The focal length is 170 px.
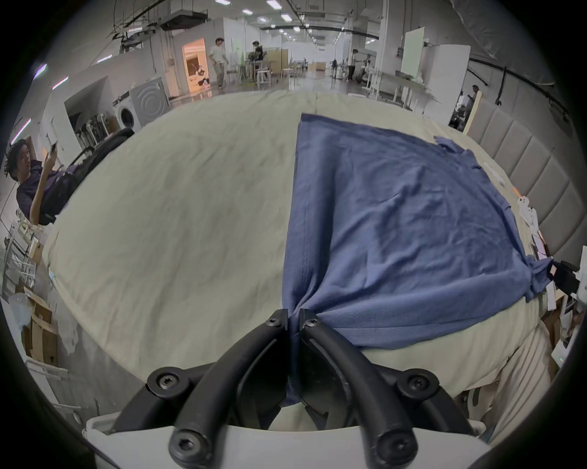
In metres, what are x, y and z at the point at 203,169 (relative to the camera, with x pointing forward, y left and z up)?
(0.253, 0.150, 0.111)

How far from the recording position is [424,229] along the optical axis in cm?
18.1

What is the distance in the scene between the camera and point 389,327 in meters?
0.121

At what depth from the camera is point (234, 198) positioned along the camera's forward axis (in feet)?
0.690

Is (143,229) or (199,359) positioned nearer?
(199,359)

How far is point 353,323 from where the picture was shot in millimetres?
122

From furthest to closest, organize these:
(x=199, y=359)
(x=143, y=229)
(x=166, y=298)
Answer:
(x=143, y=229) > (x=166, y=298) > (x=199, y=359)

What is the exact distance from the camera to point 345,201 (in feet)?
0.667

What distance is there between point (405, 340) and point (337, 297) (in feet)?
0.253

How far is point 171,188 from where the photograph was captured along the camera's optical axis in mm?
227

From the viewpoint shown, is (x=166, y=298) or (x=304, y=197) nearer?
(x=166, y=298)

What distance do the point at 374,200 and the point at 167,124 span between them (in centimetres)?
77.5

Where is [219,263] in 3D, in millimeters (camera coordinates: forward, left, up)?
(159, 73, -28)

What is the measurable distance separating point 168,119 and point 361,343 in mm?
960

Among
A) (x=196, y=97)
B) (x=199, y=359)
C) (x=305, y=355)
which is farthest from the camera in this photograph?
(x=196, y=97)

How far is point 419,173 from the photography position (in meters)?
0.245

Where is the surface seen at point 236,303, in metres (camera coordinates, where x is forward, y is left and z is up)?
(0.138, 0.050, -0.059)

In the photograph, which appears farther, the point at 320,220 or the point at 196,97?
the point at 196,97

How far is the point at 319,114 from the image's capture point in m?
0.414

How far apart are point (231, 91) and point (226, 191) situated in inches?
197.96

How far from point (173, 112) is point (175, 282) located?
3.312 feet

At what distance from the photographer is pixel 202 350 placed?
112 millimetres

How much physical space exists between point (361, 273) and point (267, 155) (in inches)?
9.12
